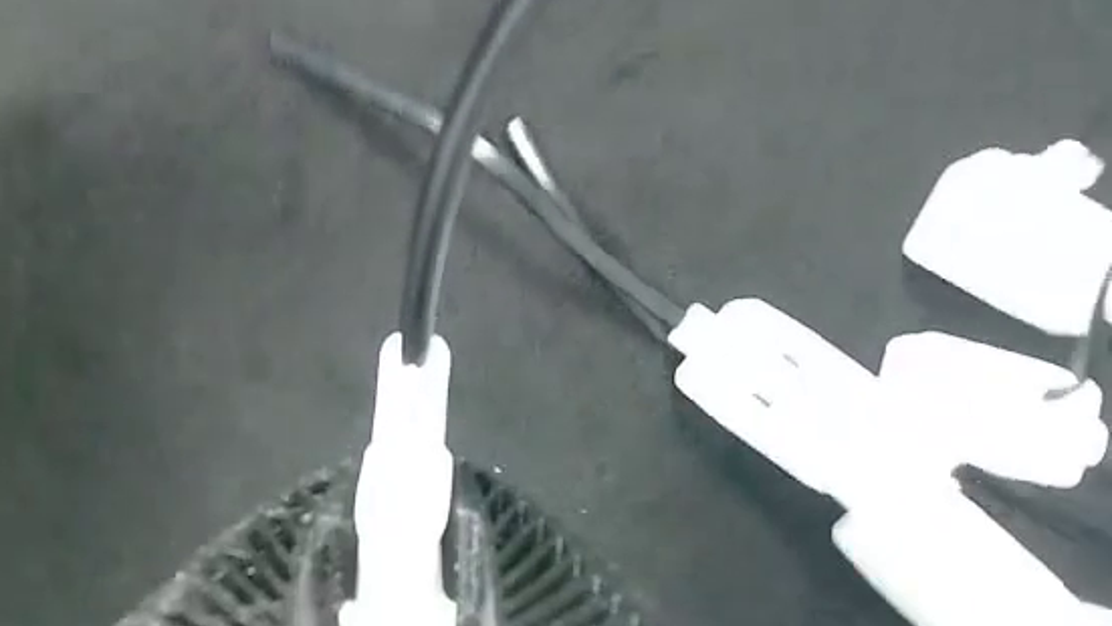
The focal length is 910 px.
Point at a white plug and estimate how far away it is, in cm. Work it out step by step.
Pixel: (402, 544)
Endpoints: (354, 511), (449, 511)
Span in the image = 449 − 354 = 95 px
Physical span ≈ 1.3 cm
Distance from the camera = focal length × physical span ÷ span in the image = 910 × 1.3 ÷ 95 = 12.5 cm
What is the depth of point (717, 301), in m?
0.240
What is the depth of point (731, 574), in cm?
24.1
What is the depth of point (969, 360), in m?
0.230
